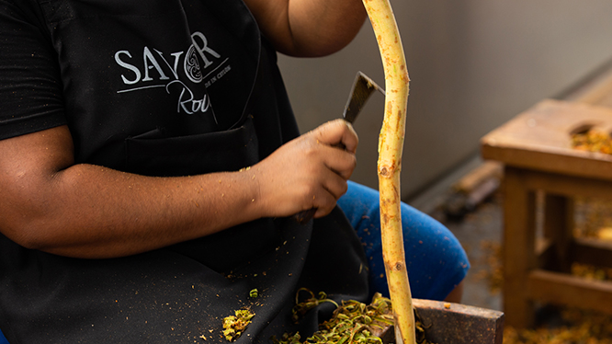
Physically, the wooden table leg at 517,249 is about 11.4 in in length.
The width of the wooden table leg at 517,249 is 2.2 in.
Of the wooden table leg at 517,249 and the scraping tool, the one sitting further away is the wooden table leg.
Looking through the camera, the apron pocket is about 42.7 in away.
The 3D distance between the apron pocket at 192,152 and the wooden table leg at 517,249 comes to 39.5 in.
